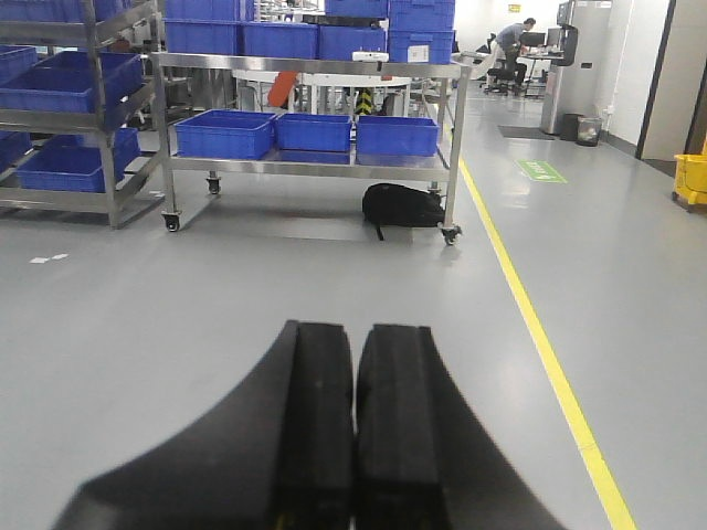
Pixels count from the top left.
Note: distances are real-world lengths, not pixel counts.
How far is the point at (x=550, y=403) to the point at (x=322, y=451)? No need to be exact.
168 cm
Depth order question: does the point at (x=322, y=451) come after the point at (x=550, y=403) going away from the camera? Yes or no?
no
How much distance separates the camera from the point at (x=301, y=289)? No need to be exact.
219 cm
The point at (x=438, y=319): less than 300 cm from camera? Yes or no?
yes
what depth is the point at (x=556, y=430) at
No need to be exact.
148 cm
Estimate how far from the lens the point at (x=138, y=295) is. No need to be exact.
210 cm
